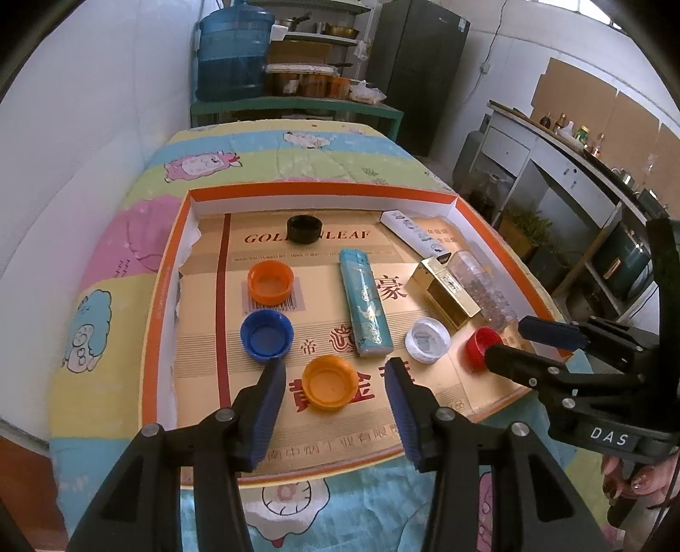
Looking at this photo, what's the depth of the black cap @ (304, 229)?

213 millimeters

Which one's nearer, the blue cap @ (266, 335) or the white cartoon-printed box @ (412, 231)?

the blue cap

Would a ruler show the black cap @ (304, 229) as wider than 65 millimeters? True or false?

false

Which is closer to the camera if you compare the yellow-orange cap @ (330, 382) and the cartoon-print quilt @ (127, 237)?

the yellow-orange cap

Who's closer to the camera, the orange-rimmed tray or the gold box @ (446, 292)?

the orange-rimmed tray

How far away does the orange cap @ (270, 285) sit from the point where this was shot?

170 millimeters

